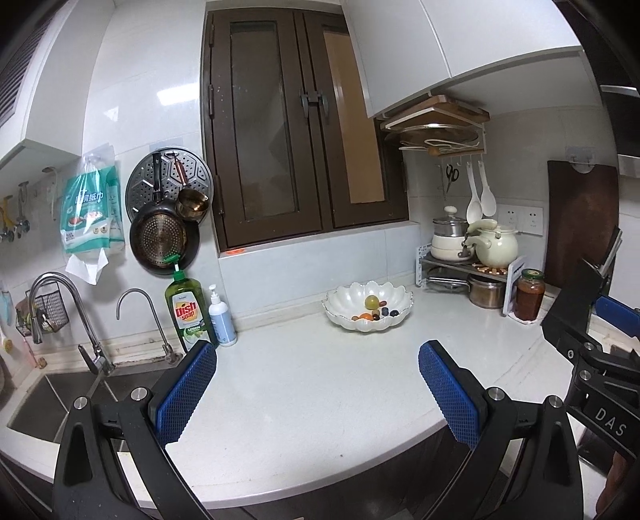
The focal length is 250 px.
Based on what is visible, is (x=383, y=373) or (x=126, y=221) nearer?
(x=383, y=373)

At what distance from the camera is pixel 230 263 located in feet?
2.40

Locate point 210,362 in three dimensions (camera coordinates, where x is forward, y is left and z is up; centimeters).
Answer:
(10.4, 5.1, -4.3)

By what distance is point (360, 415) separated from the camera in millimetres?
397

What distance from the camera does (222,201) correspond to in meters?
0.74

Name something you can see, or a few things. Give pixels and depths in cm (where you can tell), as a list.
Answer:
- pump bottle [221,320]: 65.9 cm
- white counter [312,384]: 50.4 cm
- yellow-green round fruit [372,301]: 79.4 cm
- green dish soap bottle [186,312]: 60.5 cm
- white scalloped bowl [360,325]: 63.9 cm
- sink [52,400]

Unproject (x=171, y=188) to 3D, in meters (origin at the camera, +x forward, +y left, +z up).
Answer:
(0.605, 0.433, 0.246)

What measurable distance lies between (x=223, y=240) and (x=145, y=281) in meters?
0.30

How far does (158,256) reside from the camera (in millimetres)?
604

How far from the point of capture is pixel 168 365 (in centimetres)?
62.0

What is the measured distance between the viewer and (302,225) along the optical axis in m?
0.85

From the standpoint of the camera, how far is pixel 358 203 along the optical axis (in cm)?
91.5

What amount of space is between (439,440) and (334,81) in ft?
3.83

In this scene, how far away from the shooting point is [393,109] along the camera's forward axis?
64.7cm

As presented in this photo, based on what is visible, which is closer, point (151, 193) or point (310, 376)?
point (310, 376)

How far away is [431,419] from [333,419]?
0.18m

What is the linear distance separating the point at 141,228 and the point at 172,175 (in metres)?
0.18

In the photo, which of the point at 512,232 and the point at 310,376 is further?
the point at 512,232
